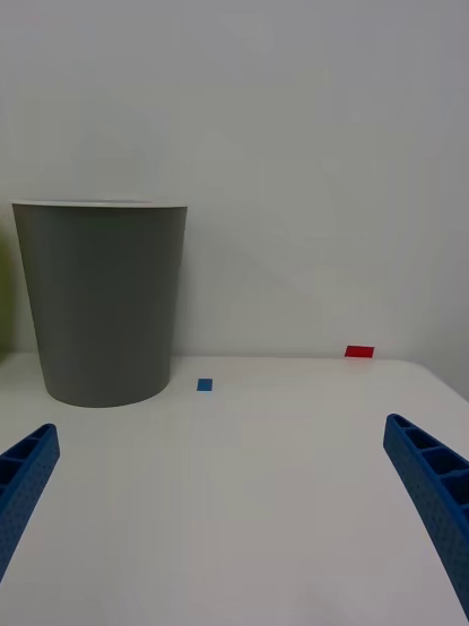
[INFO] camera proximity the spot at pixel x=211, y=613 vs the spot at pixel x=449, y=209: the spot at pixel x=211, y=613
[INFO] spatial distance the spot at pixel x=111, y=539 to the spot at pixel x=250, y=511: 109 millimeters
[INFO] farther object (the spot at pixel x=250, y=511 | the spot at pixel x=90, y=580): the spot at pixel x=250, y=511
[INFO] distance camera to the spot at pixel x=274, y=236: 644 millimeters
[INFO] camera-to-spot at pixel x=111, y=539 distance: 321 millimeters
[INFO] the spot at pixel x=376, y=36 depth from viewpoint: 568 millimeters
